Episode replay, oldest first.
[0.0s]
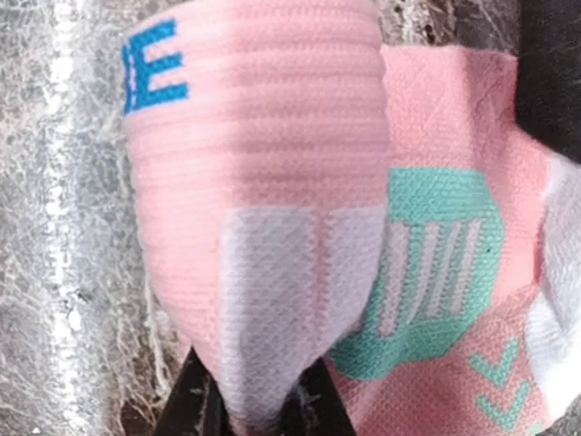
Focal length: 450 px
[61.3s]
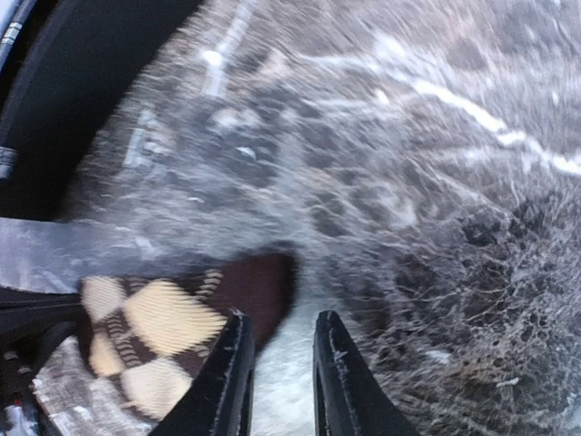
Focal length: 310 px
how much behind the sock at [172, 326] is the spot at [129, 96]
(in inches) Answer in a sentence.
Depth-wise, the spot at [129, 96] exceeds the sock at [172, 326] by 2.5 in.
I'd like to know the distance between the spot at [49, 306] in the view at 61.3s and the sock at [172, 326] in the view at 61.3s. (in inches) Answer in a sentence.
The actual distance between the spot at [49, 306] in the view at 61.3s and the sock at [172, 326] in the view at 61.3s is close to 3.9 in.
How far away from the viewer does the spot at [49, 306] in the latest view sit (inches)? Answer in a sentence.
Seen from the camera, the spot at [49, 306] in the latest view lies at a depth of 5.9 in.
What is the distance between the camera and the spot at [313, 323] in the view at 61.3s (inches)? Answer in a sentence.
From where the picture was taken, the spot at [313, 323] in the view at 61.3s is about 4.5 in away.
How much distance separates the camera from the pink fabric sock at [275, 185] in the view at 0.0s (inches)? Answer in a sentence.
The depth of the pink fabric sock at [275, 185] in the view at 0.0s is 2.4 in.
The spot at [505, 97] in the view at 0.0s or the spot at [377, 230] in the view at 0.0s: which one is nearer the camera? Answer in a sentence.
Of the spot at [505, 97] in the view at 0.0s and the spot at [377, 230] in the view at 0.0s, the lower depth value goes to the spot at [377, 230] in the view at 0.0s.
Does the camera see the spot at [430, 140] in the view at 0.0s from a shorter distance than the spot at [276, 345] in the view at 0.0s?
No.
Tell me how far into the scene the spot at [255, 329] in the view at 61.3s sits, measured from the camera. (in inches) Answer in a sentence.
Measured from the camera, the spot at [255, 329] in the view at 61.3s is 4.7 in away.
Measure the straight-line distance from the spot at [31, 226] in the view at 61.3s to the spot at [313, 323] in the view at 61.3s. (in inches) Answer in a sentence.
The real-world distance between the spot at [31, 226] in the view at 61.3s and the spot at [313, 323] in the view at 61.3s is approximately 12.7 in.
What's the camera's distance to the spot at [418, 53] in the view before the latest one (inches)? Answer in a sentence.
The distance between the lens and the spot at [418, 53] in the view before the latest one is 3.6 in.
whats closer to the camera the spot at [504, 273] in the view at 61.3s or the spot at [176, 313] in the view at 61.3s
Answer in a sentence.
Checking the spot at [504, 273] in the view at 61.3s against the spot at [176, 313] in the view at 61.3s, the one with less depth is the spot at [504, 273] in the view at 61.3s.
